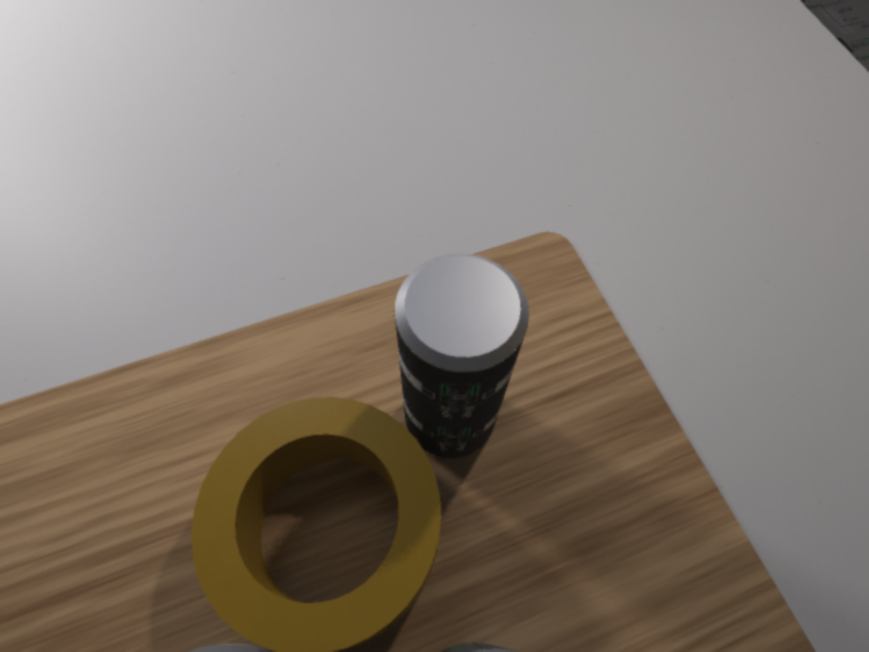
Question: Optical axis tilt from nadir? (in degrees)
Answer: 28°

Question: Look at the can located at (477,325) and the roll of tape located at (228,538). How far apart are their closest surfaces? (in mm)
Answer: 6 mm

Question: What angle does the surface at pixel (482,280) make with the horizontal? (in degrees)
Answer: 0°

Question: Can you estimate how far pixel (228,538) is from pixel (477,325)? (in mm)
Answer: 154 mm

